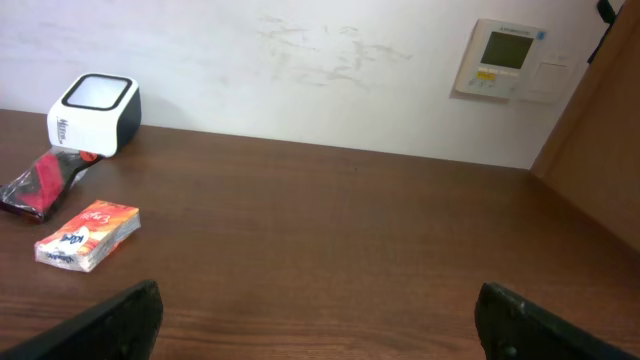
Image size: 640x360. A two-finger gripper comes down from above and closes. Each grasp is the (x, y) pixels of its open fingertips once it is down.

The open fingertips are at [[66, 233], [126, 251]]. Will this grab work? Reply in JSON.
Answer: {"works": true}

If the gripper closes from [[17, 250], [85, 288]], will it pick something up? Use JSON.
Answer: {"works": false, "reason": "slips"}

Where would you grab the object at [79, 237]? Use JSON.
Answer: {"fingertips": [[43, 270], [146, 227]]}

